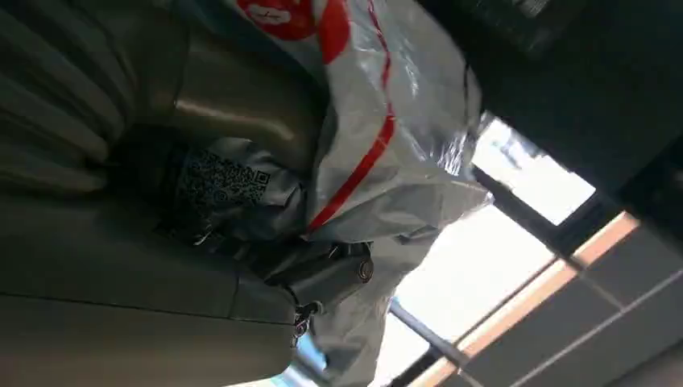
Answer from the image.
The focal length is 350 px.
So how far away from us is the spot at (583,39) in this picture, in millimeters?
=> 258 mm
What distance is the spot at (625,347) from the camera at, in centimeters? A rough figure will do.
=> 203 cm
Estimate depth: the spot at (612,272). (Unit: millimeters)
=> 2030 mm
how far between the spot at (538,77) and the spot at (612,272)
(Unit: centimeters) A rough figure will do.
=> 233 cm
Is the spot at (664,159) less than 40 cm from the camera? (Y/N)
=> Y
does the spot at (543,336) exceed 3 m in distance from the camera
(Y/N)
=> N
